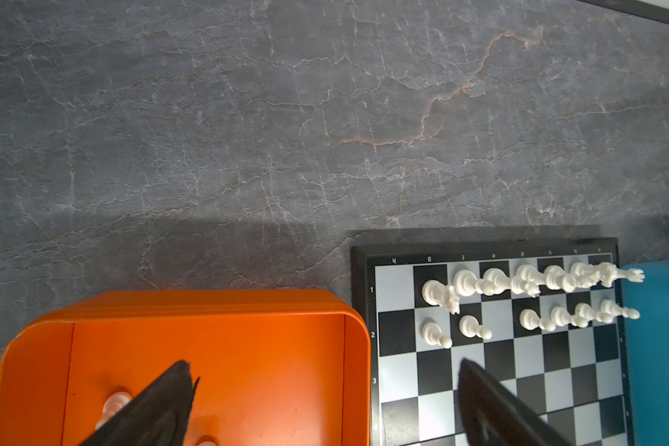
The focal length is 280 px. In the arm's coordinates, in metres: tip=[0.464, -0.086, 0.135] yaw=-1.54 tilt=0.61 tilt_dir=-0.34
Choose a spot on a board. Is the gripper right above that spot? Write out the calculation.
Board: at (562, 370)
Where the gripper would land: (284, 300)
Offset right in the picture ≈ 0.250 m
Offset up in the picture ≈ -0.069 m
Picture right, in the arm's axes = (cos(yaw), sin(yaw)) = (cos(-1.54), sin(-1.54)) = (0.031, -1.000)
Picture up, in the arm's axes = (-sin(yaw), cos(yaw)) = (1.000, 0.031)
Move = offset right · picture right + offset up · picture up = 0.250 · (0.031, -1.000) + (-0.069) · (1.000, 0.031) = (-0.061, -0.252) m
Goal = tip + move = (0.464, -0.086) + (-0.061, -0.252) = (0.403, -0.338) m
Length of the move = √((-0.061)² + (-0.252)²) = 0.259 m
Lined up (within 0.02 m)? 0.259 ≥ 0.02, so no
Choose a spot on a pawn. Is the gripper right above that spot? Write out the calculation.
Pawn: at (470, 328)
Where the gripper would land: (284, 300)
Offset right in the picture ≈ 0.145 m
Offset up in the picture ≈ -0.023 m
Picture right, in the arm's axes = (cos(yaw), sin(yaw)) = (cos(-1.54), sin(-1.54)) = (0.031, -1.000)
Picture up, in the arm's axes = (-sin(yaw), cos(yaw)) = (1.000, 0.031)
Move = offset right · picture right + offset up · picture up = 0.145 · (0.031, -1.000) + (-0.023) · (1.000, 0.031) = (-0.019, -0.146) m
Goal = tip + move = (0.464, -0.086) + (-0.019, -0.146) = (0.445, -0.232) m
Length of the move = √((-0.019)² + (-0.146)²) = 0.147 m
Lined up (within 0.02 m)? 0.147 ≥ 0.02, so no
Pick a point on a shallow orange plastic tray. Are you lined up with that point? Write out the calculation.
Shallow orange plastic tray: at (277, 349)
Where the gripper would land: (284, 300)
Offset right in the picture ≈ -0.005 m
Offset up in the picture ≈ -0.032 m
Picture right, in the arm's axes = (cos(yaw), sin(yaw)) = (cos(-1.54), sin(-1.54)) = (0.031, -1.000)
Picture up, in the arm's axes = (-sin(yaw), cos(yaw)) = (1.000, 0.031)
Move = offset right · picture right + offset up · picture up = -0.005 · (0.031, -1.000) + (-0.032) · (1.000, 0.031) = (-0.032, 0.004) m
Goal = tip + move = (0.464, -0.086) + (-0.032, 0.004) = (0.432, -0.082) m
Length of the move = √((-0.032)² + 0.004²) = 0.032 m
Lined up (within 0.02 m)? 0.032 ≥ 0.02, so no
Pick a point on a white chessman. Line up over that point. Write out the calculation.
White chessman: at (610, 307)
Where the gripper would land: (284, 300)
Offset right in the picture ≈ 0.304 m
Offset up in the picture ≈ -0.017 m
Picture right, in the arm's axes = (cos(yaw), sin(yaw)) = (cos(-1.54), sin(-1.54)) = (0.031, -1.000)
Picture up, in the arm's axes = (-sin(yaw), cos(yaw)) = (1.000, 0.031)
Move = offset right · picture right + offset up · picture up = 0.304 · (0.031, -1.000) + (-0.017) · (1.000, 0.031) = (-0.008, -0.305) m
Goal = tip + move = (0.464, -0.086) + (-0.008, -0.305) = (0.456, -0.391) m
Length of the move = √((-0.008)² + (-0.305)²) = 0.305 m
Already lined up (within 0.02 m)? 0.305 ≥ 0.02, so no
